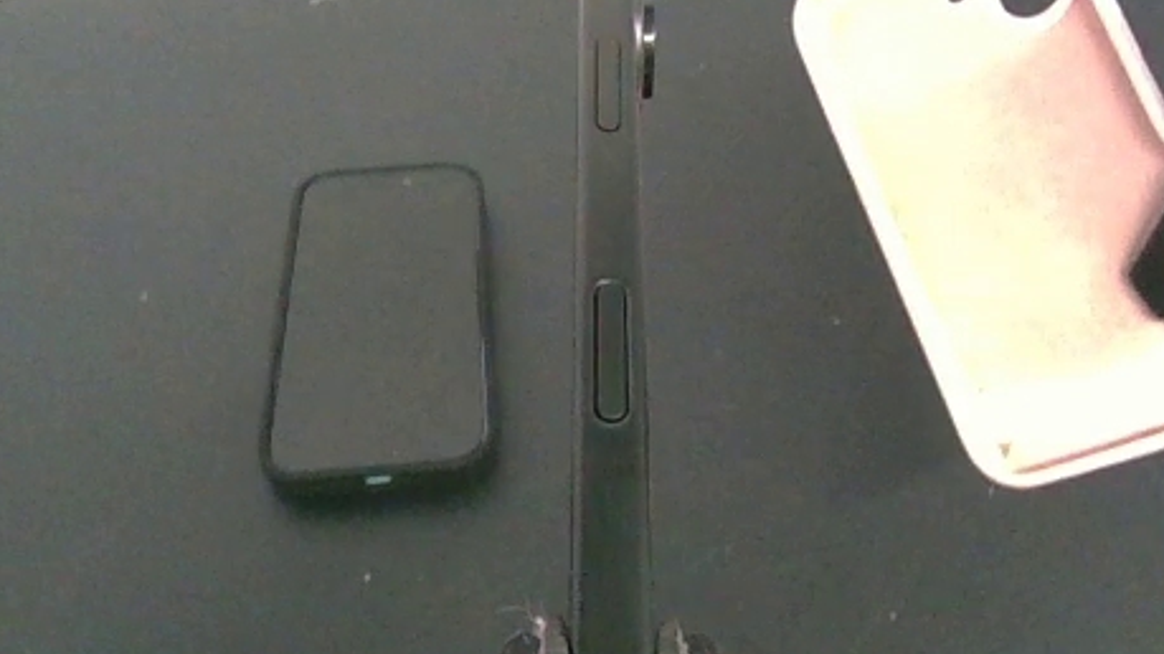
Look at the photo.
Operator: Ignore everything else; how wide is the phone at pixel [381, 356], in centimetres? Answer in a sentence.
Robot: In reality, the phone at pixel [381, 356] is 7.4 cm wide.
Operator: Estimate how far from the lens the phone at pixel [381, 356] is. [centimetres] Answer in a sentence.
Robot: Seen from the camera, the phone at pixel [381, 356] lies at a depth of 34.1 cm.
